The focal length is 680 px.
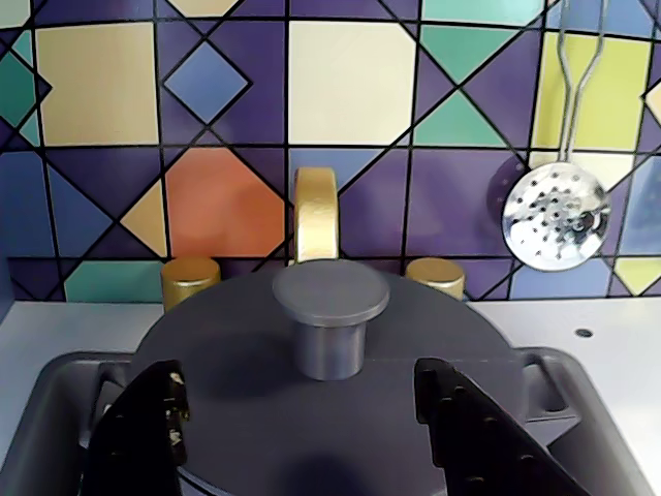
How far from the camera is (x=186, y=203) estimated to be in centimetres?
30.5

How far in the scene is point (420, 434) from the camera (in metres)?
0.139

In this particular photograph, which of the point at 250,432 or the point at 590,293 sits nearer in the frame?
the point at 250,432

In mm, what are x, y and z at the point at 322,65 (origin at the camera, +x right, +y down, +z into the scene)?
(-13, -74, 280)

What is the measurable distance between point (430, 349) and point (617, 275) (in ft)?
0.707

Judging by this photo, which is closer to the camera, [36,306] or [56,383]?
[56,383]

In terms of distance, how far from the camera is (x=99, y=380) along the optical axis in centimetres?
27.8

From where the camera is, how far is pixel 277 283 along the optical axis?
14.8 centimetres

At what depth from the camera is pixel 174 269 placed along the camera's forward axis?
29.4 cm

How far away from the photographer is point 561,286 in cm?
34.4

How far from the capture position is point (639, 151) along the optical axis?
0.313 meters

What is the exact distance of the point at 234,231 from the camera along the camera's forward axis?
312 millimetres

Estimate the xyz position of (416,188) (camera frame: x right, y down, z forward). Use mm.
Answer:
(28, -25, 309)

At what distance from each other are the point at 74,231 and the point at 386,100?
15.8cm

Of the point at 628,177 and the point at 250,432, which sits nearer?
the point at 250,432

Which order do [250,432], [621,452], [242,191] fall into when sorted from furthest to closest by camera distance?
[242,191]
[621,452]
[250,432]

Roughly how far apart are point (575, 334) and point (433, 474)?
21.1 cm

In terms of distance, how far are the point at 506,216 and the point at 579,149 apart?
0.048m

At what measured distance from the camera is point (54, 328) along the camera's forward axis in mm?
312

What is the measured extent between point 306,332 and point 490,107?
0.184 m

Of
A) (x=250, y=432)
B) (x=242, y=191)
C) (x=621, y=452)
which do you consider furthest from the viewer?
(x=242, y=191)

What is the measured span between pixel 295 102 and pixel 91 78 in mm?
88

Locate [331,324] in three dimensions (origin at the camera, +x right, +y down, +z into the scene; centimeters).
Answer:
(-0.5, 1.6, 13.5)
